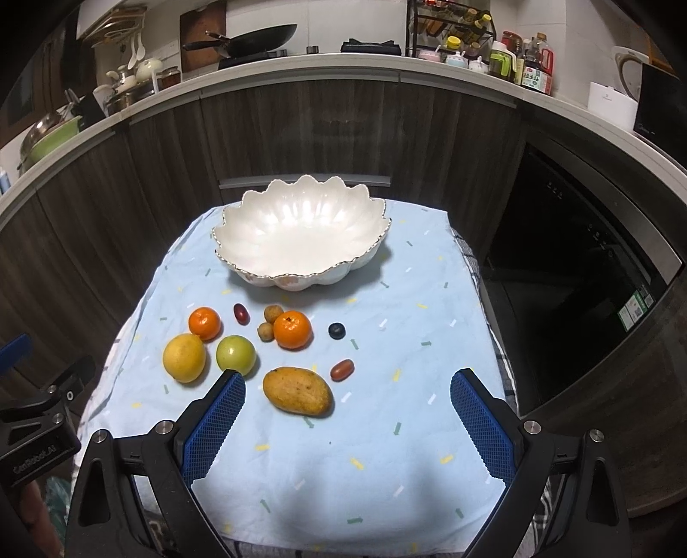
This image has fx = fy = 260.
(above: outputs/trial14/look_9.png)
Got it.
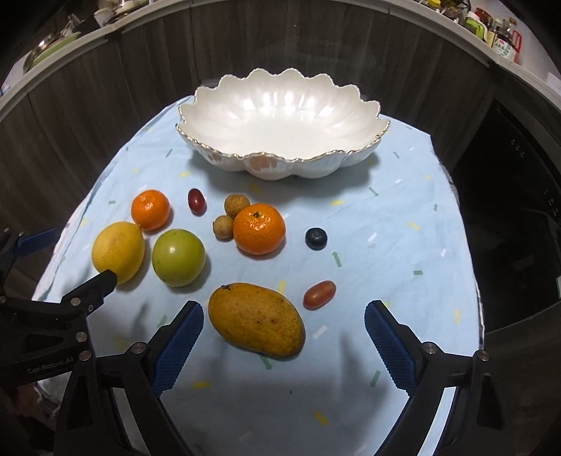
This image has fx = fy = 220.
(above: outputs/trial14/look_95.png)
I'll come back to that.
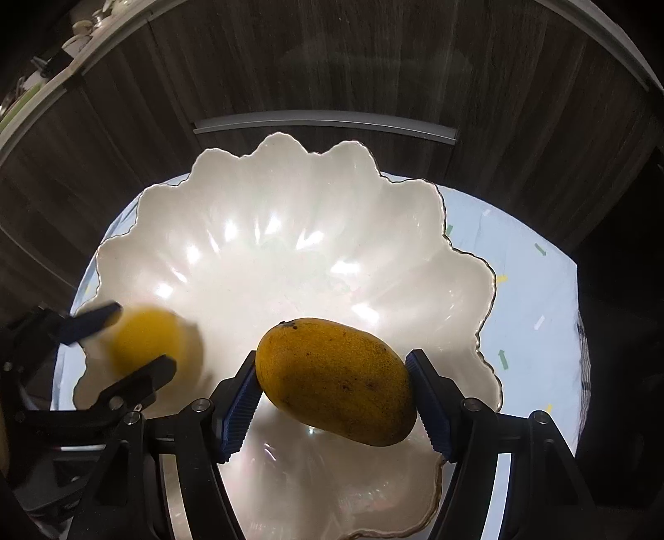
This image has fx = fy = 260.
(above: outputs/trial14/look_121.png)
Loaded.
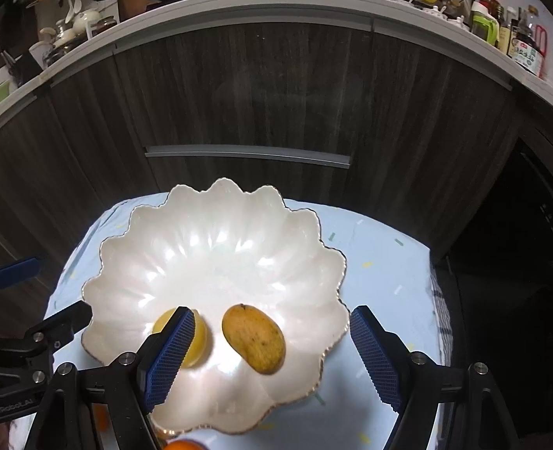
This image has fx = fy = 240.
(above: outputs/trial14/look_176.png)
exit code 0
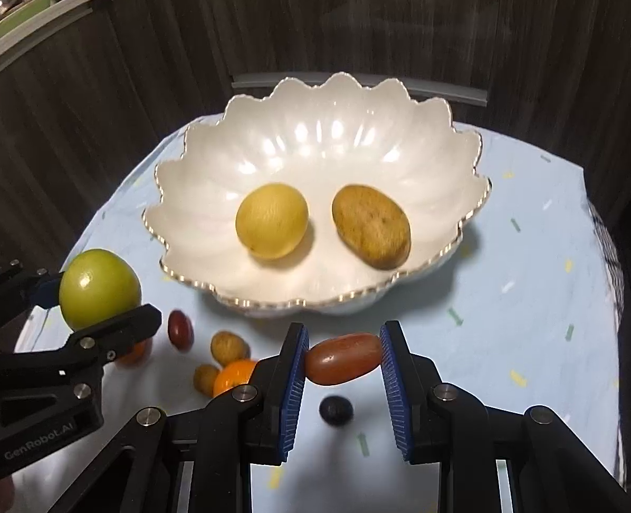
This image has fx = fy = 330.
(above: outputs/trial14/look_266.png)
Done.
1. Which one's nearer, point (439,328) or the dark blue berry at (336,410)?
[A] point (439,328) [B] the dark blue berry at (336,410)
[B] the dark blue berry at (336,410)
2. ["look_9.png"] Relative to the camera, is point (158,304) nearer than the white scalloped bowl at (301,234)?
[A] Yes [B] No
[A] Yes
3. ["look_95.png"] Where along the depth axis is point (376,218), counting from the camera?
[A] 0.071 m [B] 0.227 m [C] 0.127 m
[B] 0.227 m
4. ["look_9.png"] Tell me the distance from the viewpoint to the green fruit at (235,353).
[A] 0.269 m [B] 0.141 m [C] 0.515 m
[A] 0.269 m
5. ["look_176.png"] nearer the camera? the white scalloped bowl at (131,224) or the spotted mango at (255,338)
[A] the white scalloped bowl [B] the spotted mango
[B] the spotted mango
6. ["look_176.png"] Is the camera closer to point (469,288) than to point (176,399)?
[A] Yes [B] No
[B] No
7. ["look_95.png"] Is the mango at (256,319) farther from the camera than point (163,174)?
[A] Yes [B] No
[B] No
